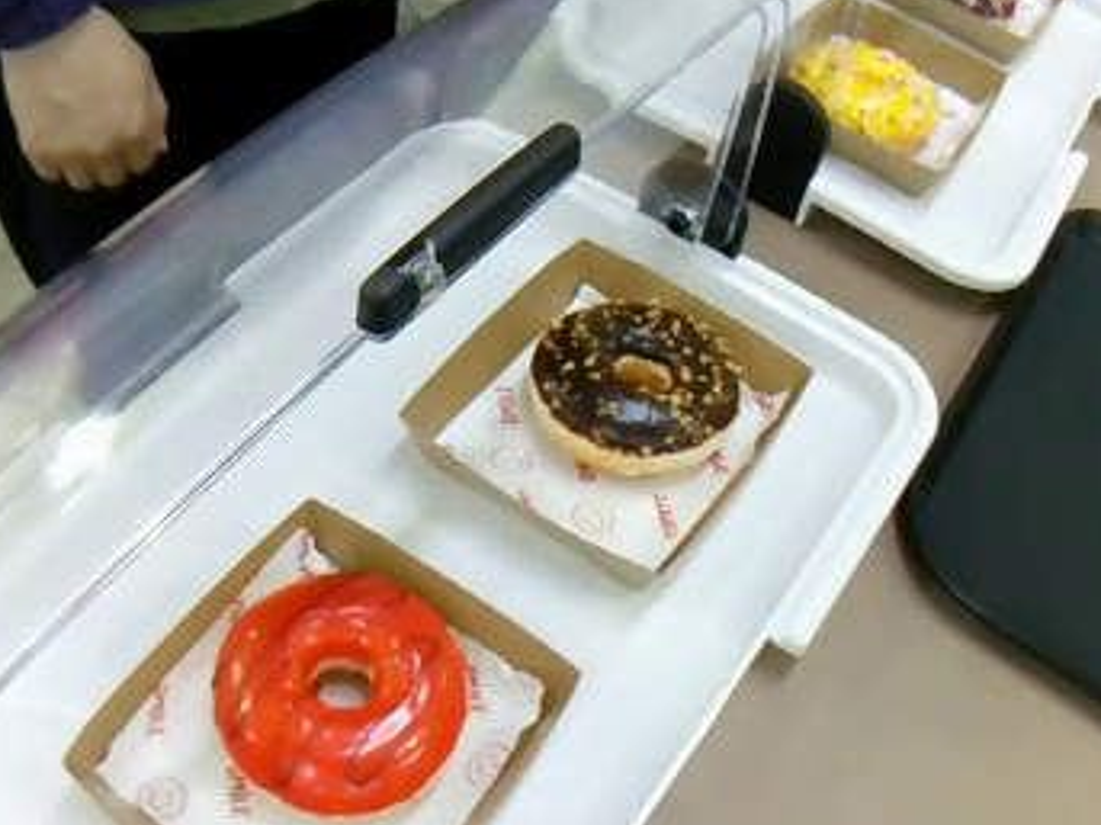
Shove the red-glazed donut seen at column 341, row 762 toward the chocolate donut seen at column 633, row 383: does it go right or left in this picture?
right
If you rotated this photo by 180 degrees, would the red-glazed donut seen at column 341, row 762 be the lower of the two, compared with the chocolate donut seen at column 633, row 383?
no
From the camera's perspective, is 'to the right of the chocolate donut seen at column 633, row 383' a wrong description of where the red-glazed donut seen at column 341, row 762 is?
yes
